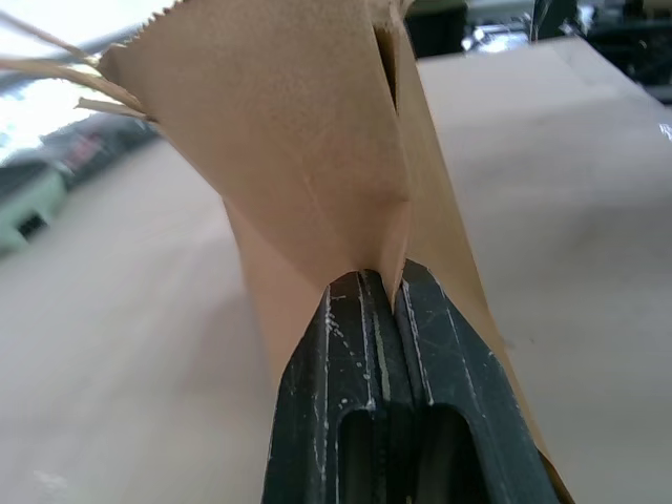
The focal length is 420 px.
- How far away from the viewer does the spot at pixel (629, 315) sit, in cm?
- 20.1 cm.
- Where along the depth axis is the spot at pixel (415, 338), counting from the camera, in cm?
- Somewhere near 6.3 cm.
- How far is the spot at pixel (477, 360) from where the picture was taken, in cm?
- It's roughly 6.1 cm from the lens.
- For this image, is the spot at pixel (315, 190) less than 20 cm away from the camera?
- yes
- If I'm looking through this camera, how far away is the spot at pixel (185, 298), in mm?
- Approximately 277 mm.
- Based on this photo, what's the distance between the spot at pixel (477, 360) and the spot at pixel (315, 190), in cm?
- Estimated: 4.5 cm.
